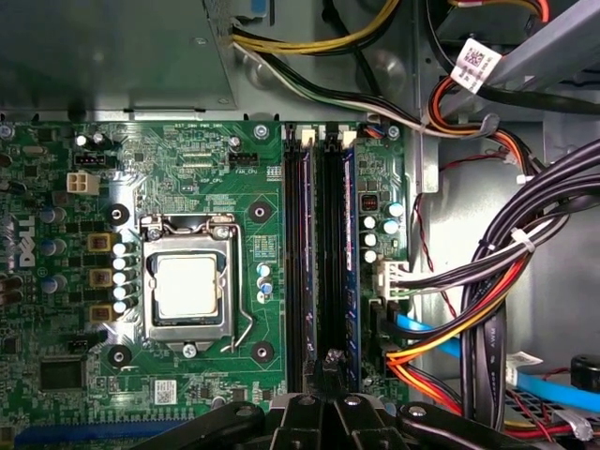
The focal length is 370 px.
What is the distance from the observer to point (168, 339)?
0.192m

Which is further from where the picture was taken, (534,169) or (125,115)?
(125,115)

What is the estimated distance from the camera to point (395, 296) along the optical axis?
0.182 m

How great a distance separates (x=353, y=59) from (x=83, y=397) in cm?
23.8

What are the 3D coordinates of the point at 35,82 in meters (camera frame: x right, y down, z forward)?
(-0.120, -0.067, 0.166)

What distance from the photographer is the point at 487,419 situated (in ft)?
0.479

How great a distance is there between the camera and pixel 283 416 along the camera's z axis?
103 millimetres

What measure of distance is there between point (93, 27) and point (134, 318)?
0.447 feet

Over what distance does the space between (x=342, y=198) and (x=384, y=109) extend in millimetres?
54

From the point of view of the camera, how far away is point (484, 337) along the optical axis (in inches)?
6.14

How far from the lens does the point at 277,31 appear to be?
0.700ft

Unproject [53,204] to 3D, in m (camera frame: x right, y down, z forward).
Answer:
(-0.129, -0.013, 0.192)

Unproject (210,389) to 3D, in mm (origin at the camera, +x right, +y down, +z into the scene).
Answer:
(-48, 86, 197)

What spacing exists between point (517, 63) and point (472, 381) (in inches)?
4.99

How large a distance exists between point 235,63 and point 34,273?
0.155m

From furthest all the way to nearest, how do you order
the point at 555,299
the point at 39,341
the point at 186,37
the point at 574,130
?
the point at 555,299
the point at 39,341
the point at 574,130
the point at 186,37

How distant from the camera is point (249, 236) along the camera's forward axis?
0.201 m

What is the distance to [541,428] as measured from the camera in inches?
5.90

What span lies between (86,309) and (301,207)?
0.411 feet

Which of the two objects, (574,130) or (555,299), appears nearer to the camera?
(574,130)

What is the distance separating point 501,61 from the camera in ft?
0.443

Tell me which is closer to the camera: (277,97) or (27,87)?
(27,87)

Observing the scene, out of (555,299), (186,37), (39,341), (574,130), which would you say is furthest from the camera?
(555,299)
